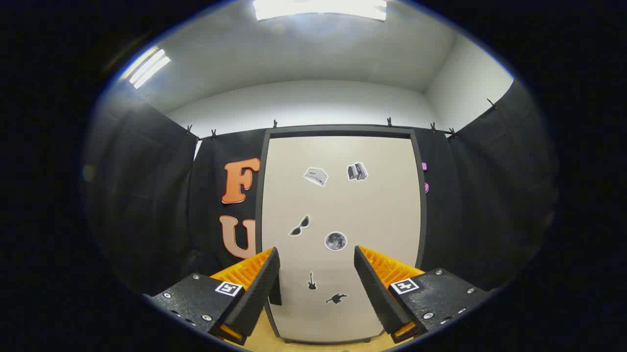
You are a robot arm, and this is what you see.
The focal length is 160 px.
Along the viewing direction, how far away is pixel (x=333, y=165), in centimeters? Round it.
Around 33 cm.
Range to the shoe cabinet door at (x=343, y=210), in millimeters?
Around 299 mm.
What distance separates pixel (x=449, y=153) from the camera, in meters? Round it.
Somewhere near 0.78 m.
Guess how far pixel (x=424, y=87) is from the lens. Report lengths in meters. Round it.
Its depth is about 1.29 m.
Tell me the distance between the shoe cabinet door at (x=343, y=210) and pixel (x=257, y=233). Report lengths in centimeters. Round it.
Approximately 18 cm.
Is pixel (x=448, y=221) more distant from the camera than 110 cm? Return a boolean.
false
